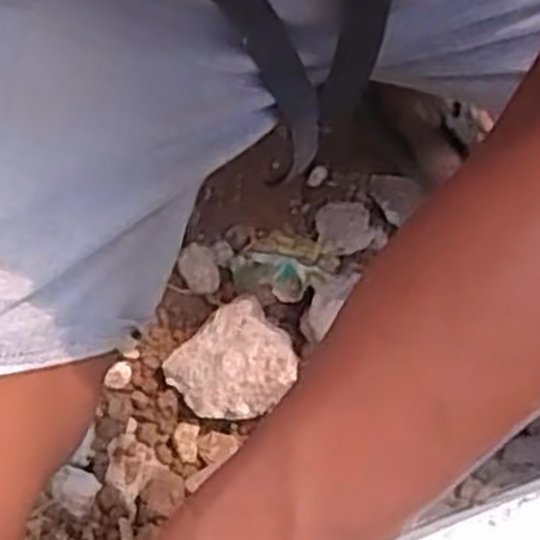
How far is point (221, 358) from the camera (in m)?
0.69
